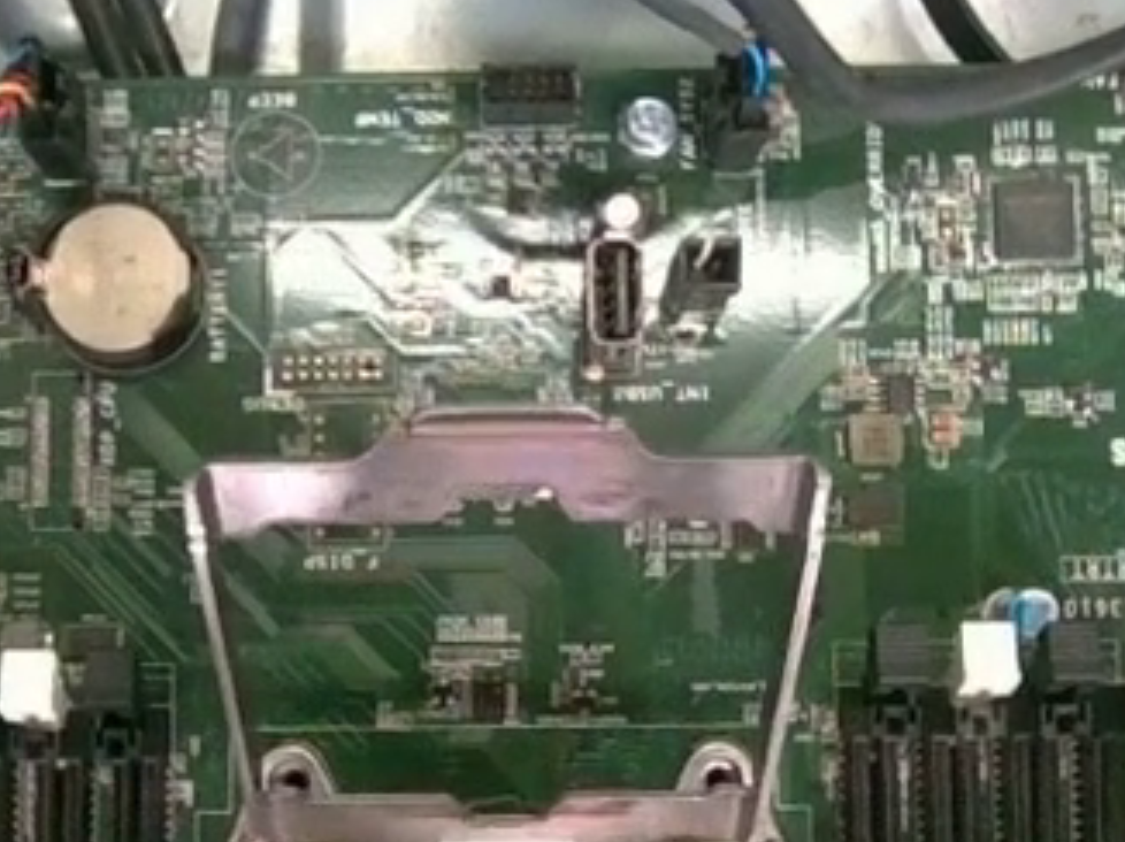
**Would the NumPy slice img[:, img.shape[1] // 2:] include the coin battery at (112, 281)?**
no

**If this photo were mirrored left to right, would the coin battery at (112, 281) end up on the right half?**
yes

